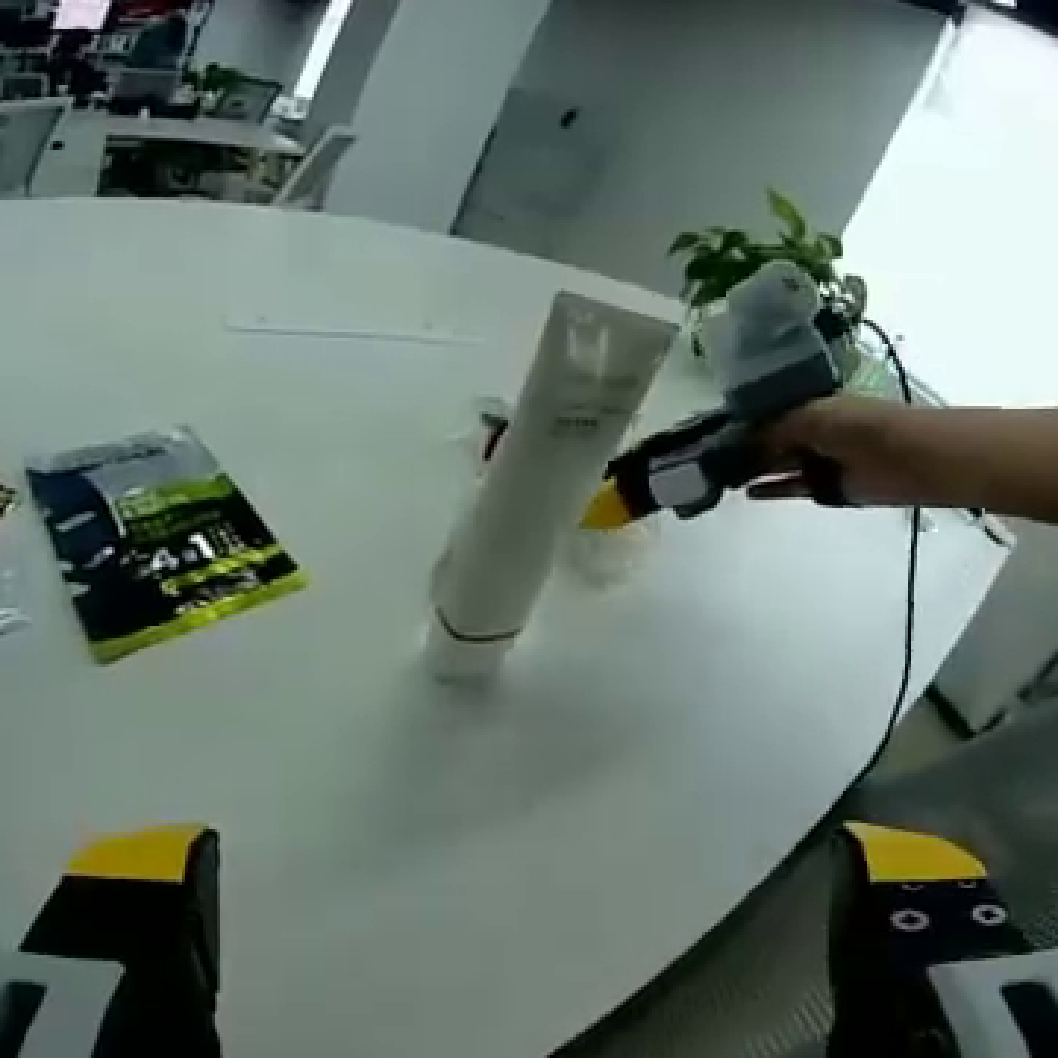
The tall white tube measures 0.041 metres across.
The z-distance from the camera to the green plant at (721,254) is 1.004 metres.
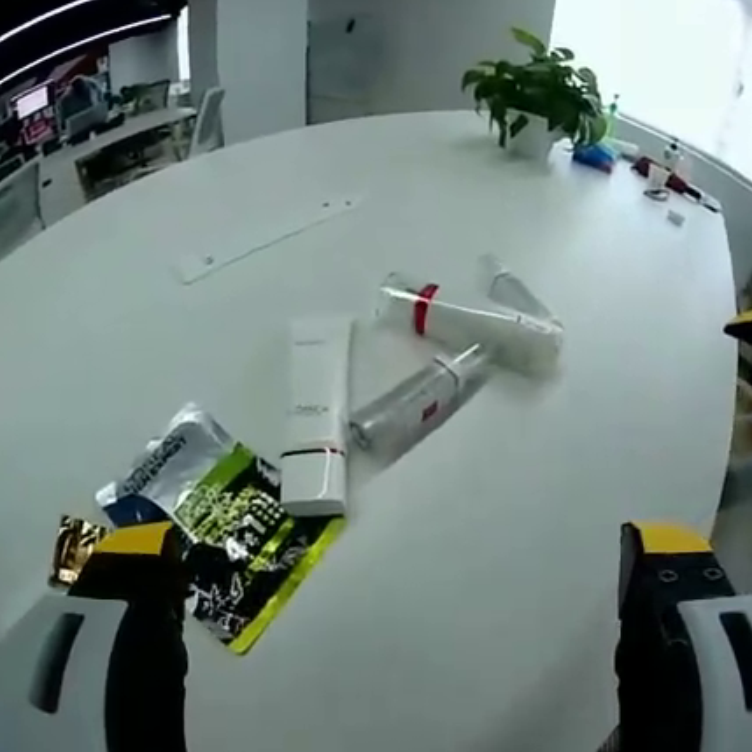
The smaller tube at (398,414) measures 0.033 metres across.
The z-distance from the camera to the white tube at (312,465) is 0.215 metres.
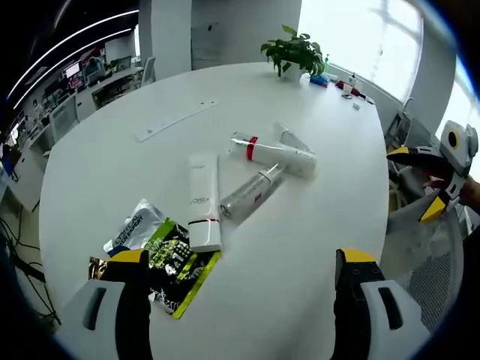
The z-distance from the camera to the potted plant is 0.625 metres.
